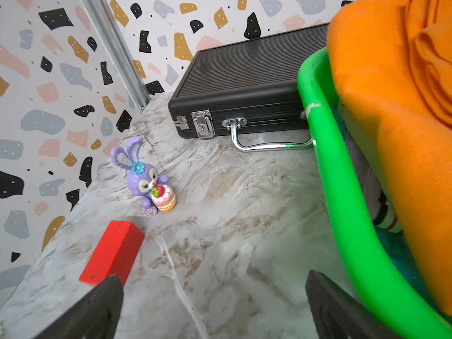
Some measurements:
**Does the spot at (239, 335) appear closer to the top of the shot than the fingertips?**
Nope

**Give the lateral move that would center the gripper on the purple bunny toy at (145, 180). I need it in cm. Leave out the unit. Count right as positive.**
-7.6

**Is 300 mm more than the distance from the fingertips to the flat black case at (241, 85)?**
Yep

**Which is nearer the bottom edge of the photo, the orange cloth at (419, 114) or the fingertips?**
The fingertips

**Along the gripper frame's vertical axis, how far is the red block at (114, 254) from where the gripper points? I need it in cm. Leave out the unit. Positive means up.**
-5.7

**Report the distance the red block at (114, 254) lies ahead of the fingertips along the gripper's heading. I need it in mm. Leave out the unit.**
64

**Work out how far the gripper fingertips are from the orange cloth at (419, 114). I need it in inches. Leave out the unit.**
5.2

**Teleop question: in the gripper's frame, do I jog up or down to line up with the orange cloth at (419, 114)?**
up

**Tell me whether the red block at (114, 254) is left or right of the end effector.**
left

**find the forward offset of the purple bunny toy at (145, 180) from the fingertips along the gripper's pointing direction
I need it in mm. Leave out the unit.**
121

